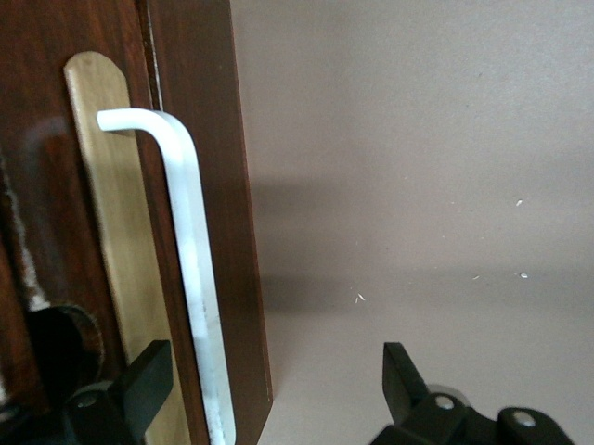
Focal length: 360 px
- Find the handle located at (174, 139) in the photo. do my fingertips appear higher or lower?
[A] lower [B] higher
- [A] lower
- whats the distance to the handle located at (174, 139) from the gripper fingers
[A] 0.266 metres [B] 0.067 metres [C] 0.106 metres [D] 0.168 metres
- [C] 0.106 metres
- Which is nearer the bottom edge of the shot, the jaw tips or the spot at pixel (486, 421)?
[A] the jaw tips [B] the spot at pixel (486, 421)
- [B] the spot at pixel (486, 421)
